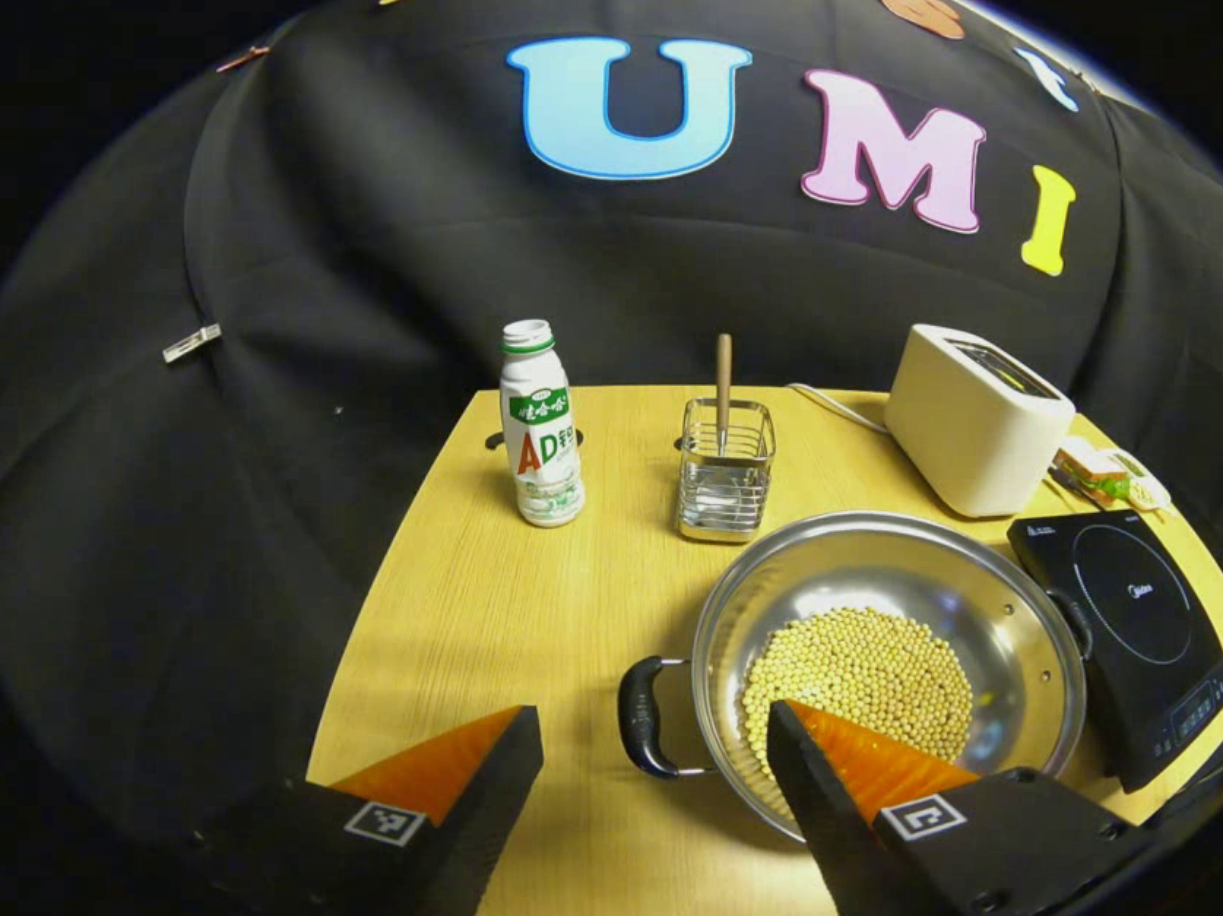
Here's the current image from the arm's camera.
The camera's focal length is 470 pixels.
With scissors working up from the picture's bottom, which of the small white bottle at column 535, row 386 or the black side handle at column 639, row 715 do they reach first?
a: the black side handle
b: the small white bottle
a
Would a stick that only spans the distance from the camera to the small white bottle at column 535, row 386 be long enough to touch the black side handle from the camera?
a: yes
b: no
a
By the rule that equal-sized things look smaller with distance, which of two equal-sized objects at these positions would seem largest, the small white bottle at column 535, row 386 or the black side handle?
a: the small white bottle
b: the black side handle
b
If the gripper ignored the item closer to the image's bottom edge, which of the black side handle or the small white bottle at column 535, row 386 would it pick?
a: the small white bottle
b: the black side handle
a
